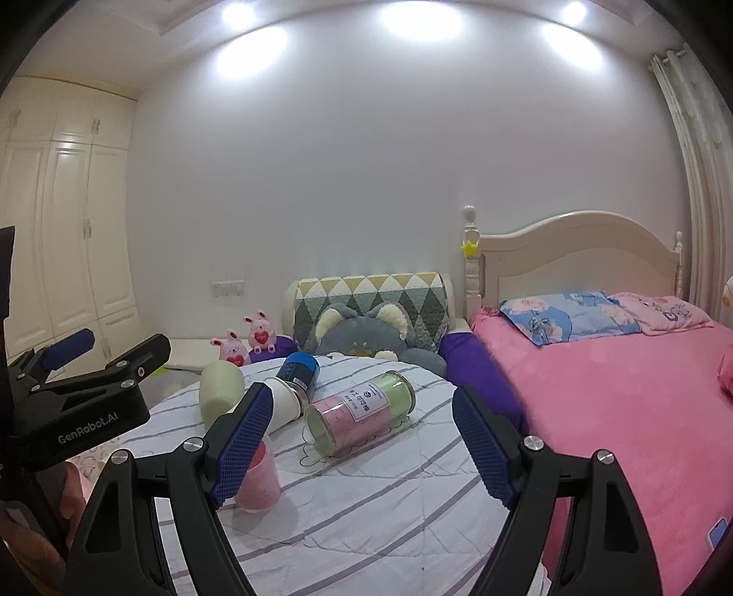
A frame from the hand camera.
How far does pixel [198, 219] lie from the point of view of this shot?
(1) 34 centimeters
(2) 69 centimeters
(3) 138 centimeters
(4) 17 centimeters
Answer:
3
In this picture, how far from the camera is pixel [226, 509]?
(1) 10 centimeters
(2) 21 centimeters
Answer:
2
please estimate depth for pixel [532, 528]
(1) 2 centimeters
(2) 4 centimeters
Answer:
2
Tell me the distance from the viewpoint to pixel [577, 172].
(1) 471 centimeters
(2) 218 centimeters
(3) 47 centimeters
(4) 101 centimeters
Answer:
4
